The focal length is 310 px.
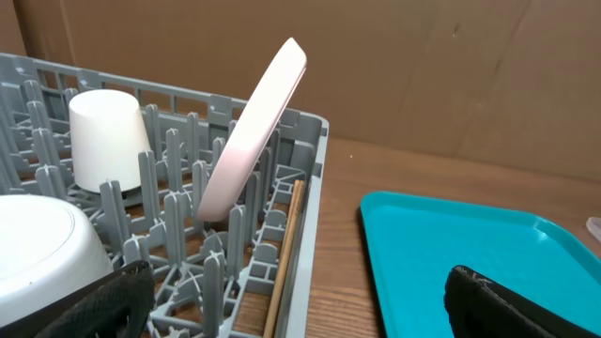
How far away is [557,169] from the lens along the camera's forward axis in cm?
64.1

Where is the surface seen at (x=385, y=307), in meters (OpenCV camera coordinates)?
(0.076, 0.124, 0.274)

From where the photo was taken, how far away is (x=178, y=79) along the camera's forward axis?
1.902ft

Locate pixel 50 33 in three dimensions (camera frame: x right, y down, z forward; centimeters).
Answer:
(-45.6, -24.8, 54.9)

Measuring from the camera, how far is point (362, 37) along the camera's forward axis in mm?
522

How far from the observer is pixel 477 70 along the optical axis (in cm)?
54.4

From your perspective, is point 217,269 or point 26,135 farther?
point 26,135

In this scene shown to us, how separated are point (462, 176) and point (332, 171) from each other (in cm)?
25.7

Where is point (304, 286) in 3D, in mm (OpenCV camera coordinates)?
(2, 65, 168)

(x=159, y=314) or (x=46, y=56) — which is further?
(x=46, y=56)

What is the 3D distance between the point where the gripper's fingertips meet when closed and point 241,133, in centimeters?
13.0

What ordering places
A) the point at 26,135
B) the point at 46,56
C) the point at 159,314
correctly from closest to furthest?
the point at 159,314 → the point at 26,135 → the point at 46,56

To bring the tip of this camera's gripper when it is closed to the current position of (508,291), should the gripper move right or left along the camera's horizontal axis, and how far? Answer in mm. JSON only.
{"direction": "right", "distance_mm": 53}

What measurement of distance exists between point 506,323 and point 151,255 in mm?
281

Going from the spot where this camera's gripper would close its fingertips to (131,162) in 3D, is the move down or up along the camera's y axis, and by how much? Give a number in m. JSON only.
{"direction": "up", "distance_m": 0.041}

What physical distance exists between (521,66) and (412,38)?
20.6 cm

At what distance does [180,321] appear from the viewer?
0.746 feet

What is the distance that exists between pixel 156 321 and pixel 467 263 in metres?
0.332

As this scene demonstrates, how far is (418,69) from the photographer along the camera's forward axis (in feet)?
1.791

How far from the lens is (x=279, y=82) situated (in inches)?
8.40

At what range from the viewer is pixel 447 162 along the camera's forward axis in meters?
0.607

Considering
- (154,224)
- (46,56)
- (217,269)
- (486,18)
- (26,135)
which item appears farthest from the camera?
(46,56)

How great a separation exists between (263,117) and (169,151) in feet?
0.585

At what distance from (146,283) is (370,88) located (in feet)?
1.778

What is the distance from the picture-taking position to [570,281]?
0.361 meters

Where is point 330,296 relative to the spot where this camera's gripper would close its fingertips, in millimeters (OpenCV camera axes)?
(29, 88, 197)

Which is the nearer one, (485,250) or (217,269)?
(217,269)
